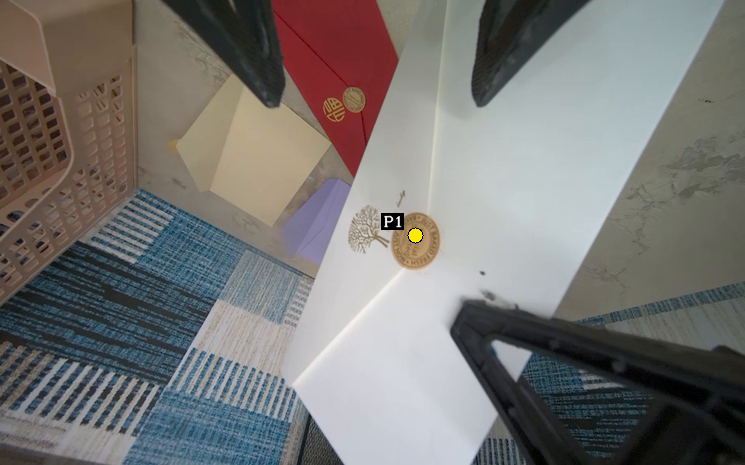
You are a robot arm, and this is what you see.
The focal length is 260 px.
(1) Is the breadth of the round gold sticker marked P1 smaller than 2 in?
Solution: Yes.
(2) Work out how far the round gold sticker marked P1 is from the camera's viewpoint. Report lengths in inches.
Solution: Estimated at 5.2 in.
